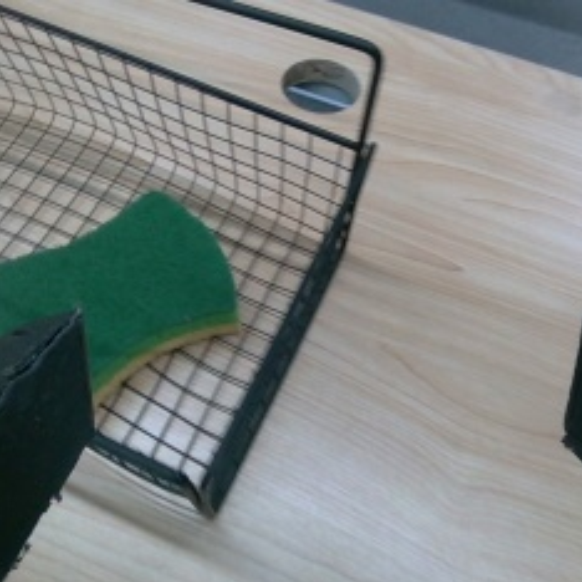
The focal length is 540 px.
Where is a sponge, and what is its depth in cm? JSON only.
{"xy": [143, 272], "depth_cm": 23.2}
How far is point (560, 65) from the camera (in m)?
1.252
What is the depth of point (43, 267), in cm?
23.0
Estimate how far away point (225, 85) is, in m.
0.332
